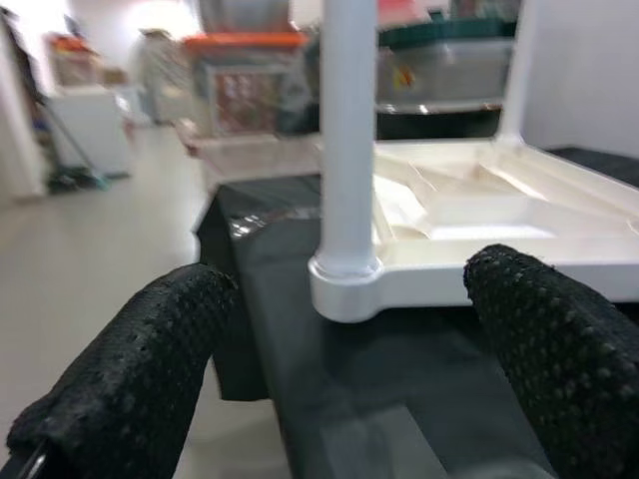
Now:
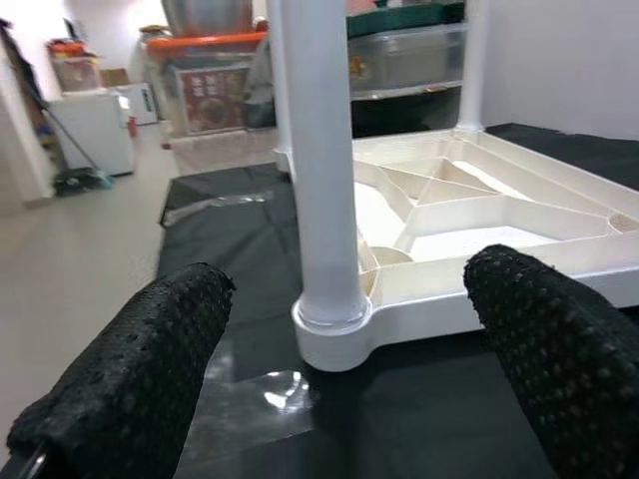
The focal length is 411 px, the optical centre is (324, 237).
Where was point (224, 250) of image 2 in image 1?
hidden
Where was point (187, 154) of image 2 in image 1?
[212, 157]
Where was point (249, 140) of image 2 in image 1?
[279, 147]
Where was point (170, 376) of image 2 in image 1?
on the gripper
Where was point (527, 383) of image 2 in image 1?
on the gripper
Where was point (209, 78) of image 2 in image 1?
[243, 79]
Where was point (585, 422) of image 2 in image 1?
on the gripper
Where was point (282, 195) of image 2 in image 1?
hidden
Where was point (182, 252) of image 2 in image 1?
[276, 271]
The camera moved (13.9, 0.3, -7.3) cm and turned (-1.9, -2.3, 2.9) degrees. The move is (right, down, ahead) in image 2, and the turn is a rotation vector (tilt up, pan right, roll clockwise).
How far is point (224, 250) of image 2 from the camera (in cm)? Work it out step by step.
Match in image 1: hidden, so can't triangulate
Depth by eye: about 48.1 cm
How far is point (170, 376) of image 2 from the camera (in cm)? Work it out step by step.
Match in image 1: it moves with the camera, so can't triangulate
Depth by eye: about 6.9 cm
